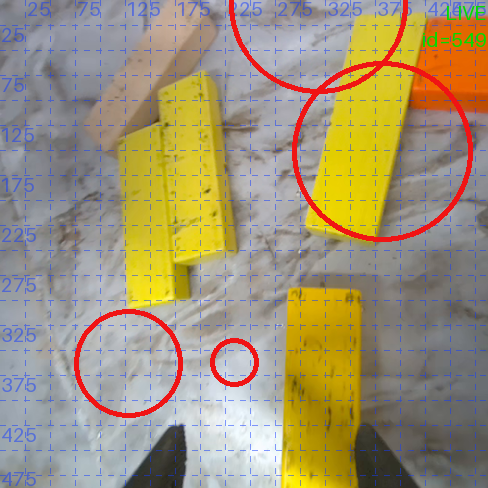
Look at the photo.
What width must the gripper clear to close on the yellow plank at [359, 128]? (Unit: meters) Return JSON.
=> {"value_m": 0.029}
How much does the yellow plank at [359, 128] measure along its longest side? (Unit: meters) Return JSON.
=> {"value_m": 0.090}
